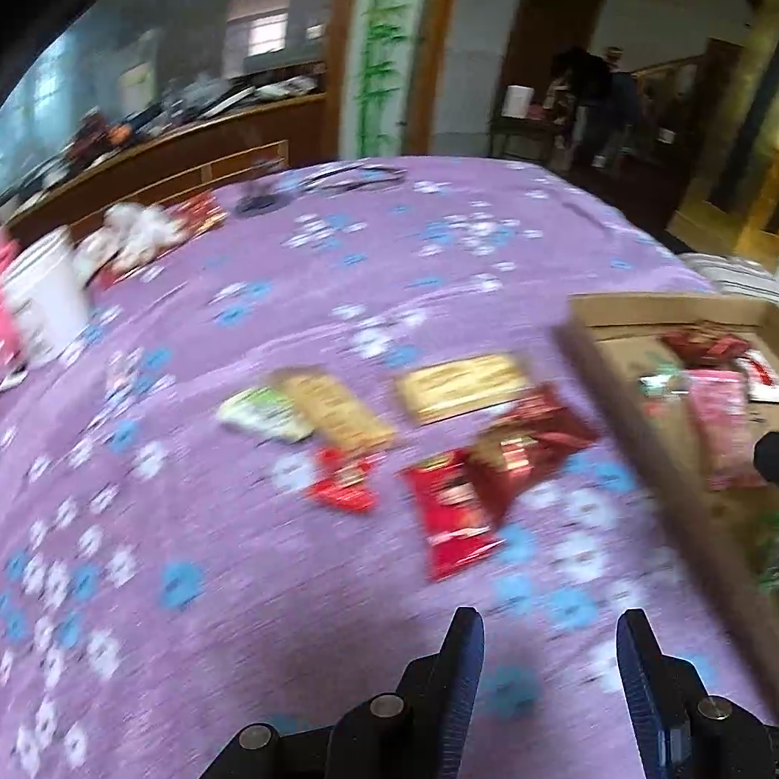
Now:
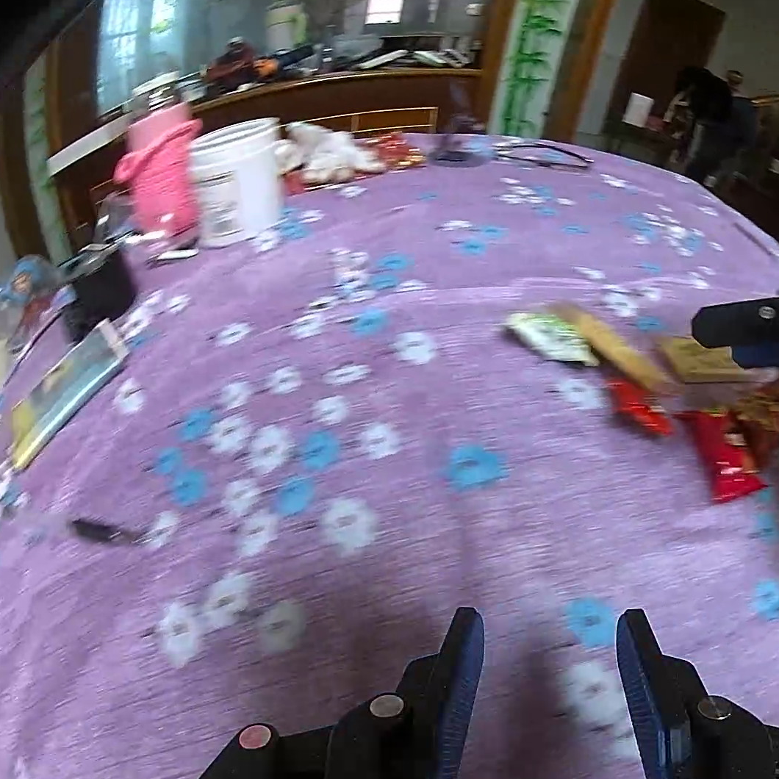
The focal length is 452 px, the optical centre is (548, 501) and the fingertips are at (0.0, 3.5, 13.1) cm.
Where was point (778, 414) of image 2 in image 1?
[519, 445]
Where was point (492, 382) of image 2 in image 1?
[207, 484]
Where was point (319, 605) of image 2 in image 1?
[93, 726]
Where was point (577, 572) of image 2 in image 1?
[268, 686]
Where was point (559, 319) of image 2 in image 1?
[271, 391]
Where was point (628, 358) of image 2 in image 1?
[334, 420]
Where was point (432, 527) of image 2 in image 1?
[152, 651]
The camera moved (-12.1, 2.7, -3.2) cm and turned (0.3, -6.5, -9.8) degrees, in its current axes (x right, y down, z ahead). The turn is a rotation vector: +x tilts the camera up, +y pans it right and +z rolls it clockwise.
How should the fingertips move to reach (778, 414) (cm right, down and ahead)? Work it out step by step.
Match in image 1: (519, 445)
Lens distortion: too large to triangulate
Estimated depth ≈ 24.1 cm
Right of the camera ≈ 13.7 cm
Down from the camera ≈ -5.2 cm
From the fingertips = (right, down, depth) - fingertips = (13.7, -5.2, 24.1) - (0.0, 3.5, 13.1) = (13.7, -8.7, 11.0) cm
Would closing now pinch that exact spot? no
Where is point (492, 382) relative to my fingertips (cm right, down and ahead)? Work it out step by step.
Match in image 1: (207, 484)
Lens distortion: too large to triangulate
Estimated depth ≈ 23.8 cm
Right of the camera ≈ -3.0 cm
Down from the camera ≈ -6.5 cm
From the fingertips = (right, down, depth) - fingertips = (-3.0, -6.5, 23.8) - (0.0, 3.5, 13.1) = (-3.0, -10.0, 10.7) cm
Would closing now pinch that exact spot? no
